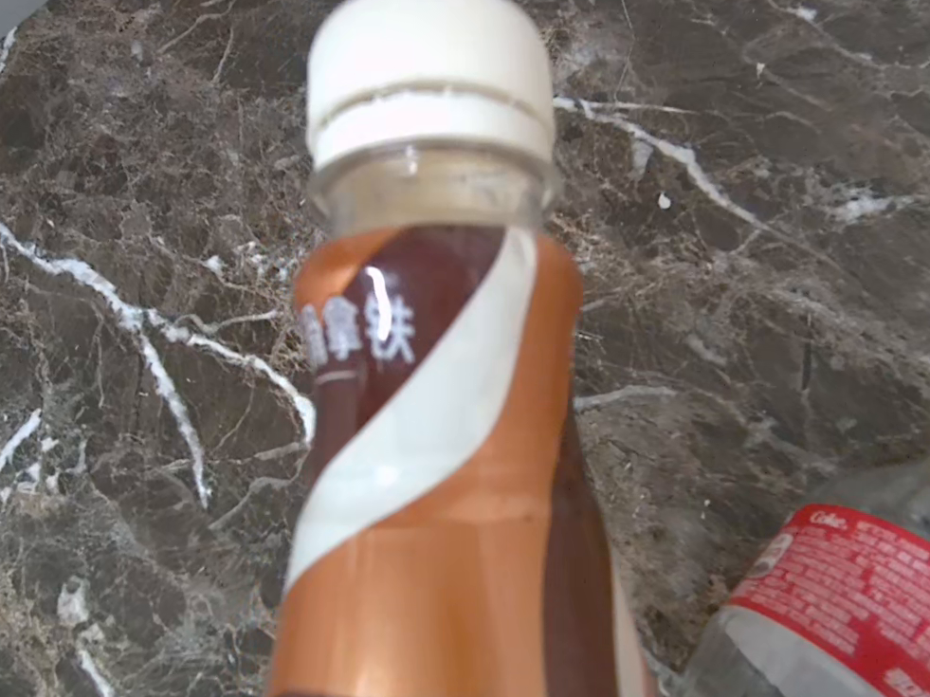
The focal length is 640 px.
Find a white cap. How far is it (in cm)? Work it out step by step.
Location: (429, 54)
Edges: (307, 73), (549, 69)
Apparent size = √((549 - 307)² + (73 - 69)²) = 242 px
Physical size ≈ 2.9 cm
Depth = focal length × physical size / apparent size = 640 × 2.9 / 242 = 7.7 cm
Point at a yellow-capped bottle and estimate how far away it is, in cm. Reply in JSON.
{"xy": [884, 658], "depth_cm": 12.5}
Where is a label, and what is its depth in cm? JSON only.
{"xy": [884, 599], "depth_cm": 13.0}
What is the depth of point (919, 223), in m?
0.22
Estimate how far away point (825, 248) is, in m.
0.23
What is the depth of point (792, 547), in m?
0.15
